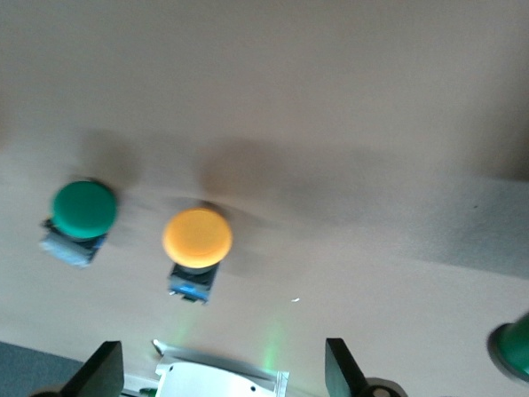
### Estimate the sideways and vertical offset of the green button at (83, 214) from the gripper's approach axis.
Left by 9.1 centimetres and up by 5.9 centimetres.

